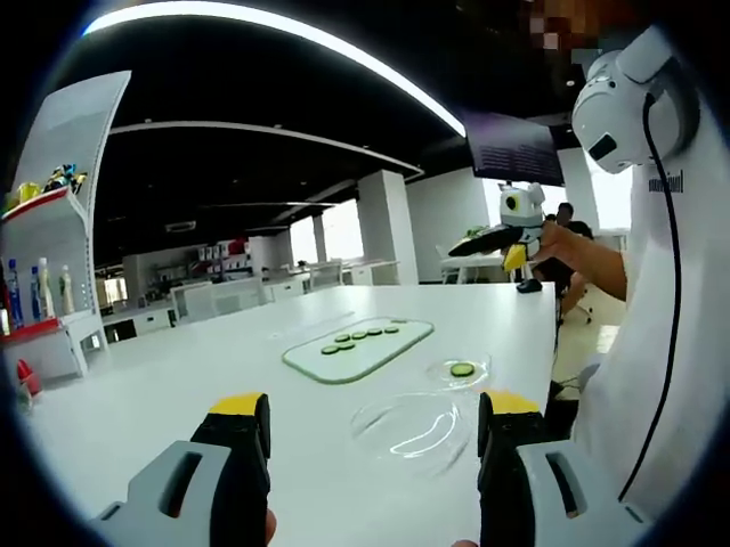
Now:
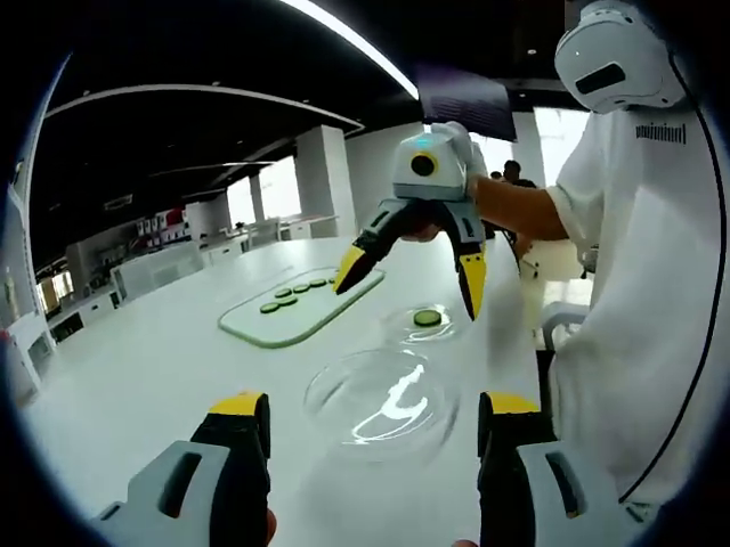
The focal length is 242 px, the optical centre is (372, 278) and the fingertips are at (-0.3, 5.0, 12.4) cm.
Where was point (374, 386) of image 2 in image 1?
[409, 421]
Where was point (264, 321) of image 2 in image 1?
[323, 361]
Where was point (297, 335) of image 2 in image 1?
[351, 376]
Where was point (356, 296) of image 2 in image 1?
[406, 346]
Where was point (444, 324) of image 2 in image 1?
[476, 375]
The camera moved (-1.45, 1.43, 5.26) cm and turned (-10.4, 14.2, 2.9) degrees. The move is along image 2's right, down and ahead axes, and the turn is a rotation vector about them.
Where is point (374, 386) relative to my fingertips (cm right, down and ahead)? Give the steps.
In image 1: (409, 421)
Lens distortion: too large to triangulate
Depth by eye ~ 18.8 cm
Right of the camera ~ 0.2 cm
Down from the camera ~ 9.1 cm
From the fingertips = (right, down, depth) - fingertips = (0.2, 9.1, 18.8) - (-0.3, 5.0, 12.4) = (0.5, 4.1, 6.4) cm
Is that point where the fingertips would close? no
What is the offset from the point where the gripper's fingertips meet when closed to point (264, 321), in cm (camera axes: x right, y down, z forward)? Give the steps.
In image 1: (323, 361)
Lens distortion: small
With the camera's turn undone = (323, 361) rotated by (10.4, -14.2, -2.9) degrees = (263, 323)
Disparity in y = 323 - 321 = 2 px, too small to triangulate
Depth by eye ~ 31.9 cm
Right of the camera ~ -15.6 cm
Down from the camera ~ 6.3 cm
From the fingertips = (right, down, depth) - fingertips = (-15.6, 6.3, 31.9) - (-0.3, 5.0, 12.4) = (-15.3, 1.3, 19.5) cm
Is that point where the fingertips would close? no
